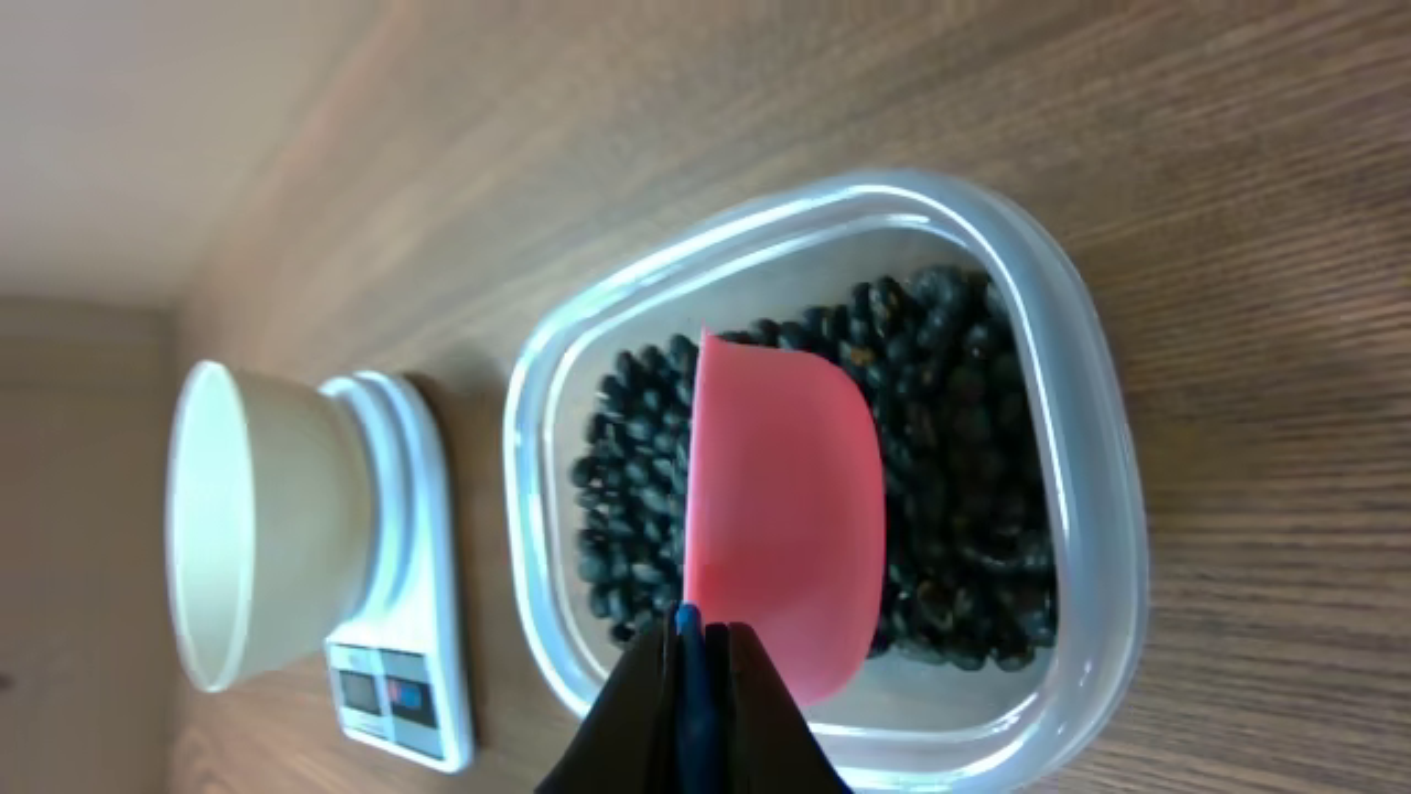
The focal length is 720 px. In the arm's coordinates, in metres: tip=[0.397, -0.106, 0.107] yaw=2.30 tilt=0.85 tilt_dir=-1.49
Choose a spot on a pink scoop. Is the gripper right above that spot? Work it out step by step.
Pink scoop: at (770, 508)
Spot straight below the gripper: (832, 610)
Error right in the image ≈ -0.008 m
Error up in the image ≈ 0.017 m
Image right, in the arm's axes = (cos(yaw), sin(yaw)) = (cos(2.30), sin(2.30)) = (-0.666, 0.746)
Image up, in the arm's axes = (-sin(yaw), cos(yaw)) = (-0.746, -0.666)
Move = error right · image right + error up · image up = -0.008 · (-0.666, 0.746) + 0.017 · (-0.746, -0.666) = (-0.007, -0.017) m
New position = tip + move = (0.397, -0.106) + (-0.007, -0.017) = (0.390, -0.123) m
Distance to move = √((-0.007)² + (-0.017)²) = 0.018 m
Lined up (within 0.02 m)? 0.018 < 0.02, so yes
